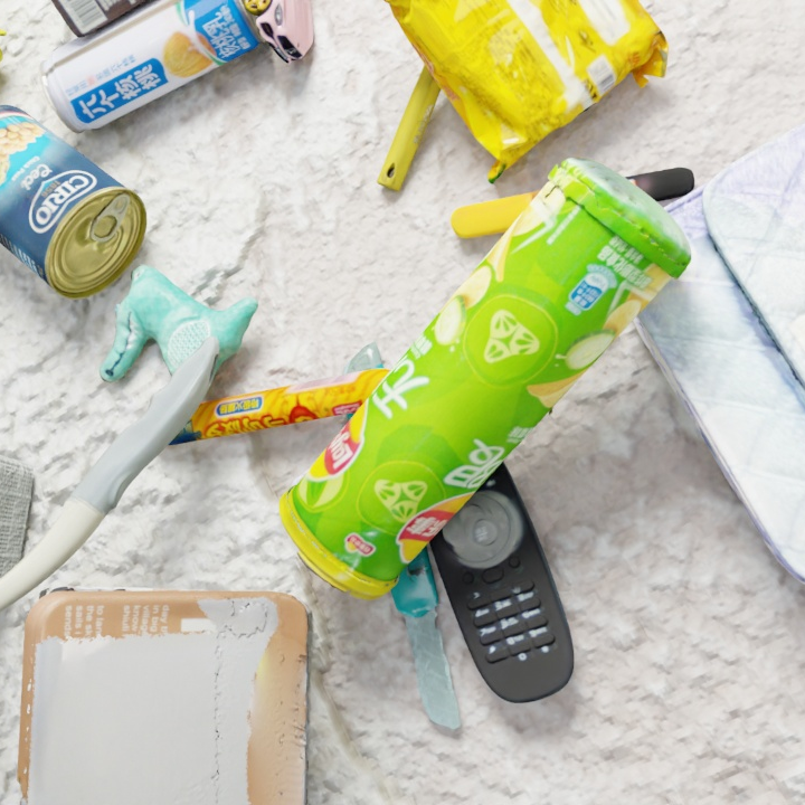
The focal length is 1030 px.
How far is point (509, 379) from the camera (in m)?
0.44
